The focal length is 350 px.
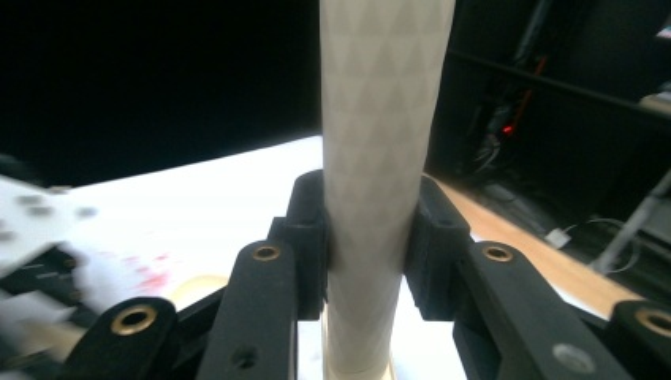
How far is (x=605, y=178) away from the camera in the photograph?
142.9 cm

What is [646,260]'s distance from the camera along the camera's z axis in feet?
4.640

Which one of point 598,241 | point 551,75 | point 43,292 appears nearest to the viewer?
point 43,292

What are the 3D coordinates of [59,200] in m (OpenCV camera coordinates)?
(-0.148, 0.006, 0.184)

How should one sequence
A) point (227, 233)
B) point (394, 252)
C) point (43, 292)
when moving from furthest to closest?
1. point (227, 233)
2. point (43, 292)
3. point (394, 252)

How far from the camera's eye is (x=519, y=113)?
1780 millimetres

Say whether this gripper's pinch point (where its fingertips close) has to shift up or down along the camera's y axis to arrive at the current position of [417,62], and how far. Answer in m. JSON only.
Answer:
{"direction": "up", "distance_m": 0.030}

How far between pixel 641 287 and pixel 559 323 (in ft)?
6.059

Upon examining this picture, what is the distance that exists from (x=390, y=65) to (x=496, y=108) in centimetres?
189.8

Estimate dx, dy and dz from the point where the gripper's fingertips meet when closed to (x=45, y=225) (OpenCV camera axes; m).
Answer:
(-0.156, 0.012, 0.061)

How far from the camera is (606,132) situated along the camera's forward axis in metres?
1.399

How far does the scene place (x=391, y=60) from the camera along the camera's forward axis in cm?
6.1

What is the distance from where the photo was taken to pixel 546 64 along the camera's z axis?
1.691m

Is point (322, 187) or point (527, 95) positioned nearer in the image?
point (322, 187)

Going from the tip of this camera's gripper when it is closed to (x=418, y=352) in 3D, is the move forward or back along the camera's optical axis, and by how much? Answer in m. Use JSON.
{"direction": "forward", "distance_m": 0.164}

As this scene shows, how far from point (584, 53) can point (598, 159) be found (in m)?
0.503

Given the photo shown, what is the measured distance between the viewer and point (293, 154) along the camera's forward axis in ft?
1.758

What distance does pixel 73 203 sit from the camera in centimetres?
19.1

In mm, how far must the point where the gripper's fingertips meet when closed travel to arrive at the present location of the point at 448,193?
454

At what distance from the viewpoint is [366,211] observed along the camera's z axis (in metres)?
0.079

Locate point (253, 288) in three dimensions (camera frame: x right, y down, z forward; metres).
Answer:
(-0.014, 0.018, 0.061)

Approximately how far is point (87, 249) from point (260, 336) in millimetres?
353

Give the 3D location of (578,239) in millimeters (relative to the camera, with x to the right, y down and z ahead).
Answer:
(1083, 223, 1519)

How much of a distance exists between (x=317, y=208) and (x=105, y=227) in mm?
352

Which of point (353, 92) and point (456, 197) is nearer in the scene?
point (353, 92)

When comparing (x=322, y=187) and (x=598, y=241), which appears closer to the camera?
(x=322, y=187)

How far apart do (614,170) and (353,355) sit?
1.708 meters
